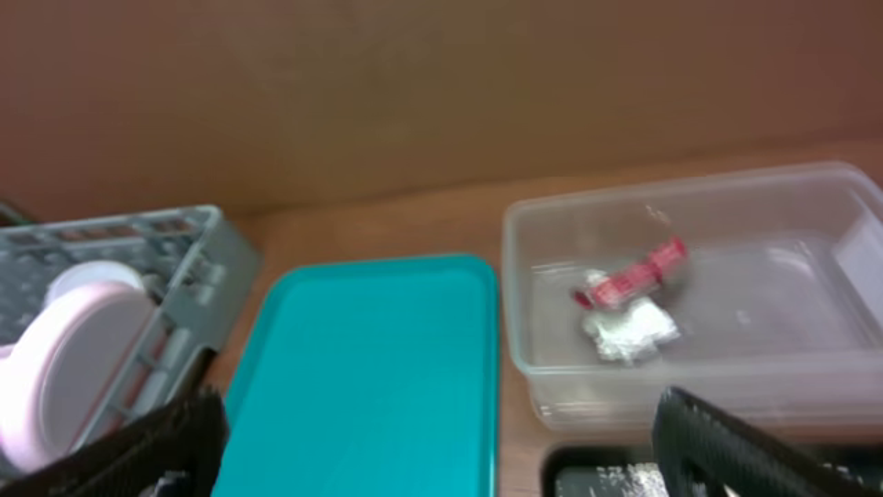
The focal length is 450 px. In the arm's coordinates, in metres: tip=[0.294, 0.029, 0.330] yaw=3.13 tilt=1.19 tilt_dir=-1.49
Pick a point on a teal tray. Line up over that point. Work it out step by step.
Teal tray: at (363, 394)
Where the gripper would land: below the image
Gap right in the image ≈ -0.161 m
Gap up in the image ≈ 0.172 m
Image right, in the arm's axes = (cos(yaw), sin(yaw)) = (cos(3.13), sin(3.13)) = (-1.000, 0.012)
Image up, in the arm's axes = (-sin(yaw), cos(yaw)) = (-0.012, -1.000)
Move = gap right × image right + gap up × image up = -0.161 × (-1.000, 0.012) + 0.172 × (-0.012, -1.000) = (0.159, -0.174) m
New position = tip + move = (0.294, 0.029) + (0.159, -0.174) = (0.453, -0.145) m
Distance to move = √(0.159² + (-0.174)²) = 0.236 m
Lined up before the move (within 0.02 m)? 0.236 ≥ 0.02, so no
